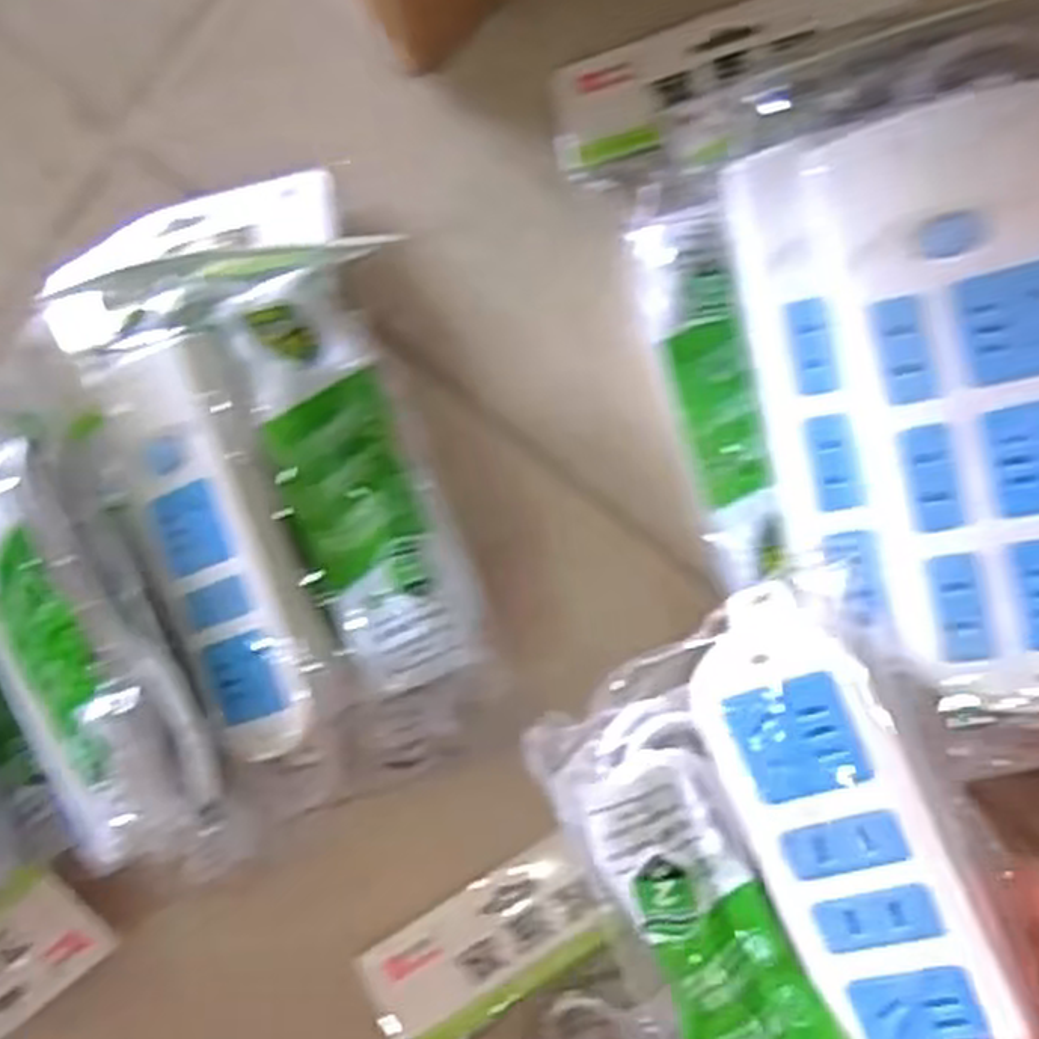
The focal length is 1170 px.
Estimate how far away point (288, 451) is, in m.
0.457
